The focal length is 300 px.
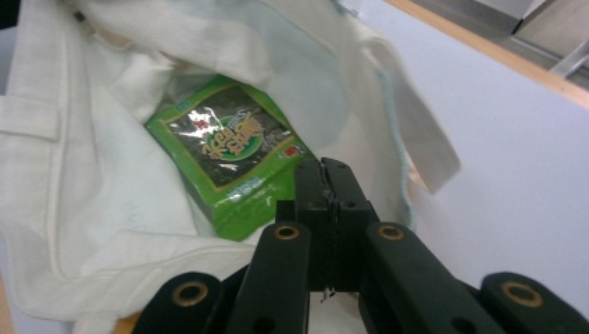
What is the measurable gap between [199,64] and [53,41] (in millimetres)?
105

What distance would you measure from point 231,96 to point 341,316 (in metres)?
0.211

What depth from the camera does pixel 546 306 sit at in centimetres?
5.2

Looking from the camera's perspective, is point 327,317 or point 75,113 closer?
point 327,317

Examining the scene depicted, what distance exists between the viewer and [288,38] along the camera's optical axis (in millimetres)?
230

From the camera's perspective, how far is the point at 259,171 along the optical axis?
244mm

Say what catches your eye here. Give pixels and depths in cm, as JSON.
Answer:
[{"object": "packet", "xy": [221, 152], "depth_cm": 25.7}, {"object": "bag", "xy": [70, 173], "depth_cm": 20.5}]

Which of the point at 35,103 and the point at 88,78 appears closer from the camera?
the point at 35,103

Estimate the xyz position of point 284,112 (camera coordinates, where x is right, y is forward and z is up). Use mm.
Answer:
(-9, 275, 50)

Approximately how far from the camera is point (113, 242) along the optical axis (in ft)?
0.638

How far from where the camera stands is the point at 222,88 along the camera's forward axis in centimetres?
29.6

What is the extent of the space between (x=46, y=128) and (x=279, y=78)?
0.573 feet

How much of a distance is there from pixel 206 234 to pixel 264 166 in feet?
0.227

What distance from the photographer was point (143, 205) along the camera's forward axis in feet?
0.719

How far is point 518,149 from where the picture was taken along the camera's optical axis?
0.906 ft

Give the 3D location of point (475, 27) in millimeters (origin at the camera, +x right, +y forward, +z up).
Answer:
(917, 1511, 703)

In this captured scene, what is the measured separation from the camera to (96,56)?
261 mm

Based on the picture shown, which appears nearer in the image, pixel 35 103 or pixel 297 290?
pixel 297 290
